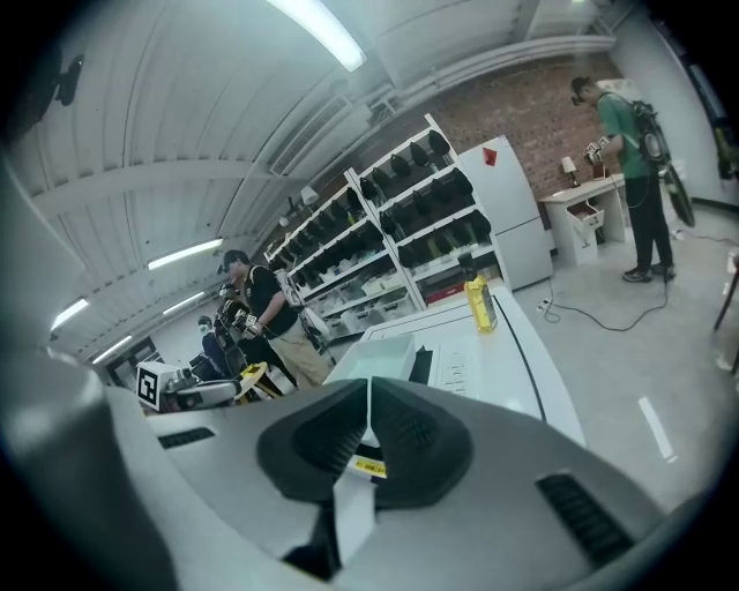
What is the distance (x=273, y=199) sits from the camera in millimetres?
2807

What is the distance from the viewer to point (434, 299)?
2.019m

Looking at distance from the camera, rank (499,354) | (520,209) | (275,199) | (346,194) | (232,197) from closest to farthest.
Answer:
(499,354) → (520,209) → (346,194) → (232,197) → (275,199)

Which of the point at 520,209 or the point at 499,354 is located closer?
the point at 499,354

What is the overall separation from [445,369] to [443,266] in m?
1.654

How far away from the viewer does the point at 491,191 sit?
125.7 cm

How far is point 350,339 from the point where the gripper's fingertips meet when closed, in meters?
2.750

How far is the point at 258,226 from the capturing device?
3.380 meters

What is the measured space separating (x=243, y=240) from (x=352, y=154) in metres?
3.109

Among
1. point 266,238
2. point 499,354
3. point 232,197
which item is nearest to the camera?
point 499,354

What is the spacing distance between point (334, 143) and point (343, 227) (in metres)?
1.158

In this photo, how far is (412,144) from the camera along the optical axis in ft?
4.305

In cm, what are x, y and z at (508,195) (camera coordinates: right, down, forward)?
(125.8, -89.4, 120.9)

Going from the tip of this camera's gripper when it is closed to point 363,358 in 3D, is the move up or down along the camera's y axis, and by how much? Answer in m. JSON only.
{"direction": "down", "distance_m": 0.094}

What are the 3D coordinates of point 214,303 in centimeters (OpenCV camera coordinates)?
(-467.3, 27.3, 420.2)

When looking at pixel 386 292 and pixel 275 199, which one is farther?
pixel 275 199

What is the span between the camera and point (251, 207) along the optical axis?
8.555ft

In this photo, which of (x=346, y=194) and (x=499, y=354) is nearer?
(x=499, y=354)

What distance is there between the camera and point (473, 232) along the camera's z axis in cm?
147.8

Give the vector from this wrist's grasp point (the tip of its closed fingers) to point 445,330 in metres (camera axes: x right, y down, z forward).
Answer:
(0.234, 0.058, 0.390)

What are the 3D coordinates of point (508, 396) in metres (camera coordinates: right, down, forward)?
(0.241, 0.179, 0.230)

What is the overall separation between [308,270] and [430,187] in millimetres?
1911

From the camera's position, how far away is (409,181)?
6.341ft

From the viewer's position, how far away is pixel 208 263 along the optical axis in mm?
3057

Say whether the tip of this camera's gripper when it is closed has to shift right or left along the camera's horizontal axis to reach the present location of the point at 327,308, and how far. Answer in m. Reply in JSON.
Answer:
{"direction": "left", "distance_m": 0.685}

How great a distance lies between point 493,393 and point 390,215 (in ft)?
5.839

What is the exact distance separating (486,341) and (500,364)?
0.081 m
